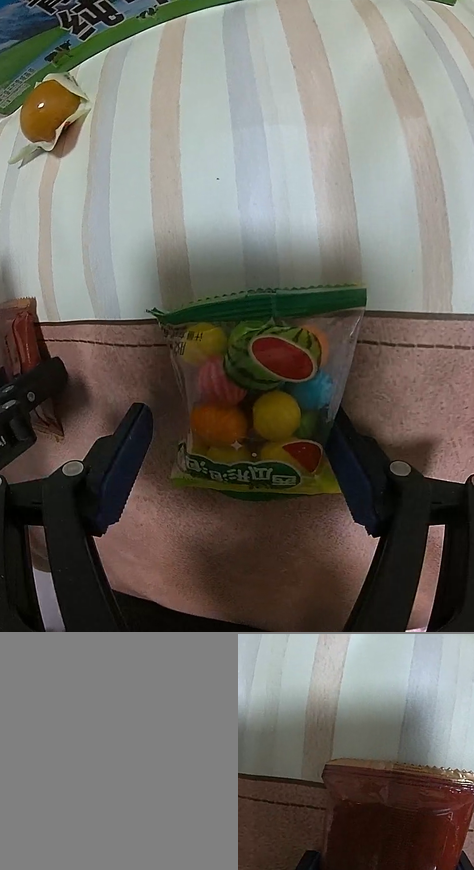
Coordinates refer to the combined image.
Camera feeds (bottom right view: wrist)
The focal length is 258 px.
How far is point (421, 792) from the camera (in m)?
0.08
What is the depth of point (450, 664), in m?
0.10
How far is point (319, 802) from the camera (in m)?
0.11
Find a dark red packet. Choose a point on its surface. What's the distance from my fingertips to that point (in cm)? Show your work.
Where the fingertips would meet: pixel (381, 853), depth ~ 13.1 cm
Dark red packet: pixel (396, 850), depth ~ 8.8 cm
Forward = object depth - fingertip depth = 8.8 - 13.1 = -4.3 cm
Right of the fingertips ~ 0.5 cm
Down from the fingertips ~ -1.3 cm
Total distance = sqrt(forward**2 + right**2 + down**2) = sqrt((-4.3)**2 + 0.5**2 + (-1.3)**2) = 4.5 cm
